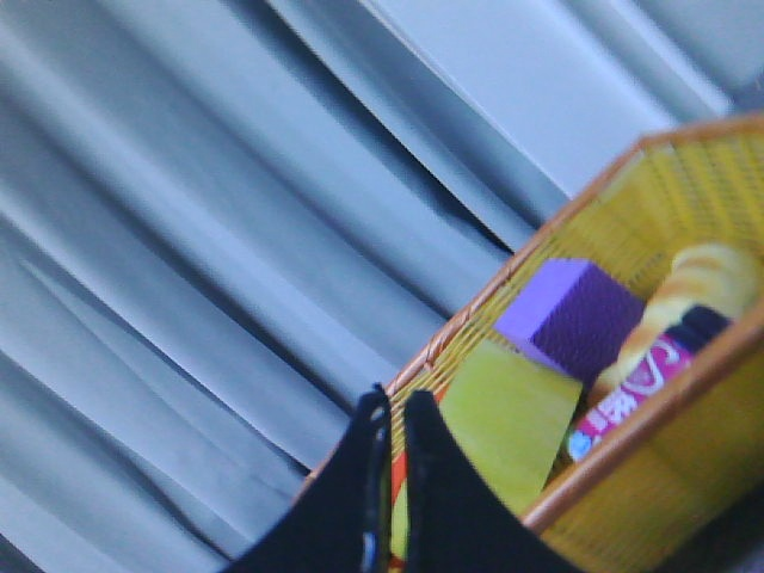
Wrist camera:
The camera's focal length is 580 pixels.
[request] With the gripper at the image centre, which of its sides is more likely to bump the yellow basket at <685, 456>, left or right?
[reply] right
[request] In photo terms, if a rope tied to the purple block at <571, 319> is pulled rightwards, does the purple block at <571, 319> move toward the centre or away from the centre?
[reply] away from the centre
